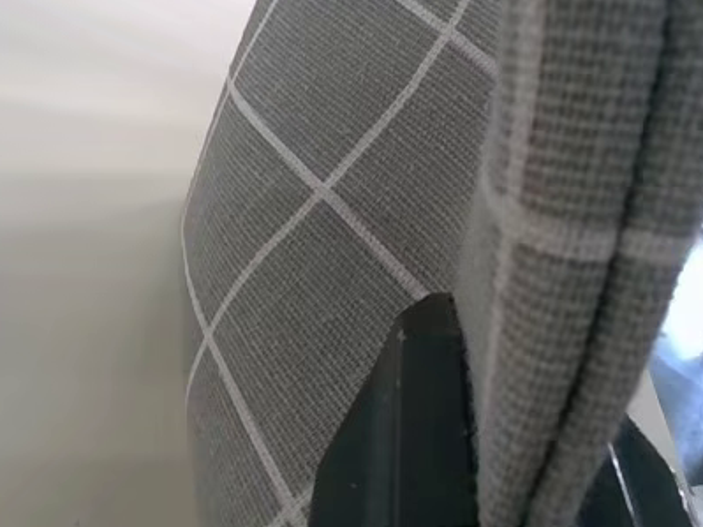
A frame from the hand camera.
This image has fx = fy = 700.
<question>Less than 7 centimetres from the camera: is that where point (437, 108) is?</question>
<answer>No.</answer>
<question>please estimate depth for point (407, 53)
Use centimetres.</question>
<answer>11.4 centimetres.</answer>
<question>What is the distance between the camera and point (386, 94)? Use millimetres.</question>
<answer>115 millimetres.</answer>
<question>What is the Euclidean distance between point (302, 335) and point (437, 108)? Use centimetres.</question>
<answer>4.2 centimetres.</answer>
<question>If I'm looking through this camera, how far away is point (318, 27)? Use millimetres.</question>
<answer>138 millimetres.</answer>
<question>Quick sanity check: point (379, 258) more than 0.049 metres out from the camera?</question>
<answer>Yes.</answer>
